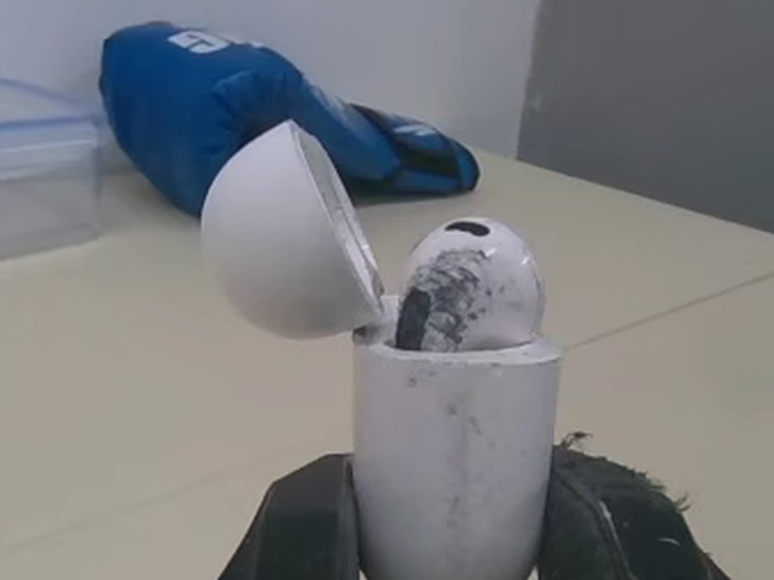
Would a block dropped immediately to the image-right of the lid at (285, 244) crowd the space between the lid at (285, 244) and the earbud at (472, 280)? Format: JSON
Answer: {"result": "yes"}
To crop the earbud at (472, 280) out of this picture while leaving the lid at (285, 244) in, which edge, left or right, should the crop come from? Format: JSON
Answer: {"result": "right"}
